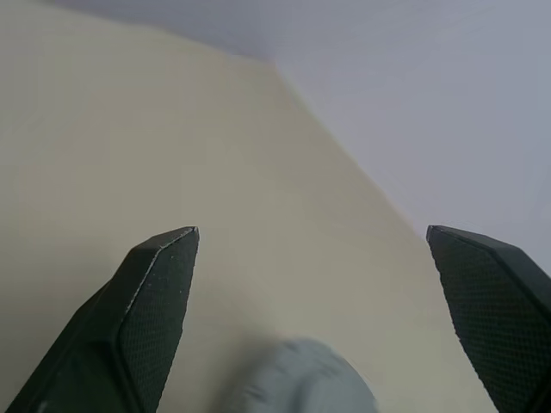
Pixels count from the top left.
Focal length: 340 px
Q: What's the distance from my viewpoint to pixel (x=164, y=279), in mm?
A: 75 mm
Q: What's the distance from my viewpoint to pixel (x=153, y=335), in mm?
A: 68 mm
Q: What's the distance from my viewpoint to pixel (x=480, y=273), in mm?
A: 75 mm
